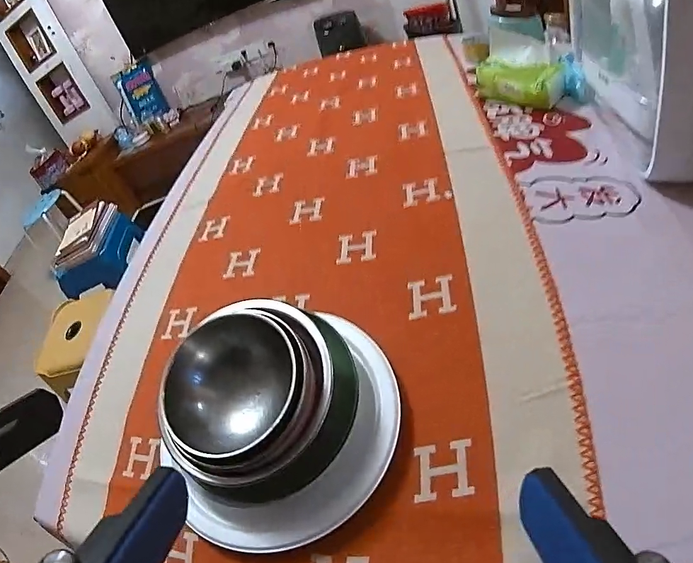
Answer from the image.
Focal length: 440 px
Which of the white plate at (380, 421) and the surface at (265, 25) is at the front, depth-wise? the white plate at (380, 421)
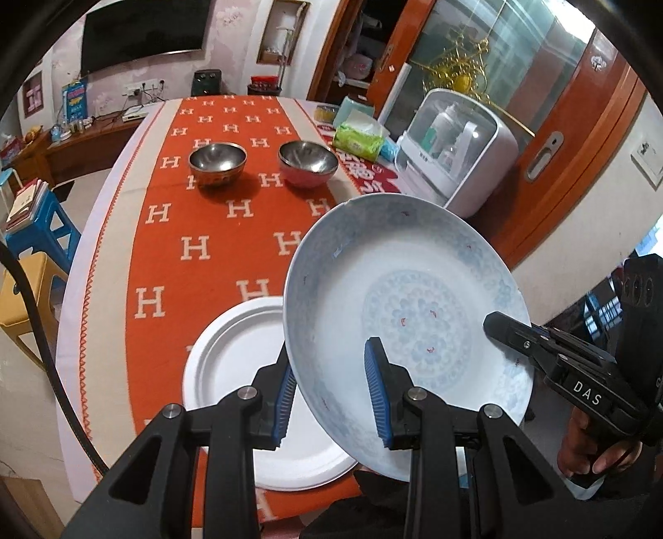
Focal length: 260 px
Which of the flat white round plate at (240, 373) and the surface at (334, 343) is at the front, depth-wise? the surface at (334, 343)
